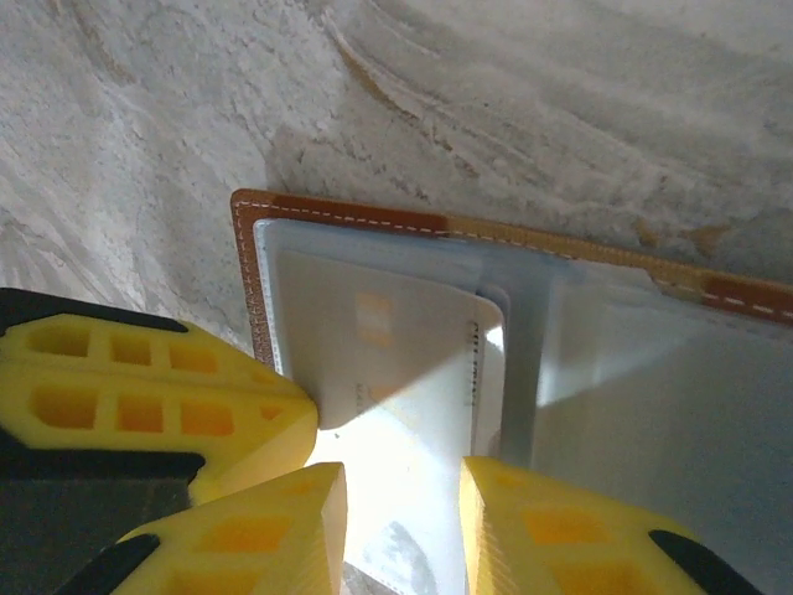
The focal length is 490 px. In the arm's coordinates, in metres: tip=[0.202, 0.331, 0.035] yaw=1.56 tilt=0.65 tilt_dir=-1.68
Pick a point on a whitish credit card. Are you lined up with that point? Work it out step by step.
Whitish credit card: at (372, 348)
Spot straight below the gripper: (430, 454)
Offset right in the picture ≈ -0.013 m
Offset up in the picture ≈ 0.021 m
Picture right, in the arm's axes = (cos(yaw), sin(yaw)) = (cos(1.56), sin(1.56)) = (0.011, 1.000)
Picture up, in the arm's axes = (-sin(yaw), cos(yaw)) = (-1.000, 0.011)
Move = offset right × picture right + offset up × picture up = -0.013 × (0.011, 1.000) + 0.021 × (-1.000, 0.011) = (-0.021, -0.013) m
New position = tip + move = (0.202, 0.331) + (-0.021, -0.013) = (0.181, 0.318) m
Length of the move = √((-0.021)² + (-0.013)²) = 0.025 m
Lined up (within 0.02 m)? 0.025 ≥ 0.02, so no
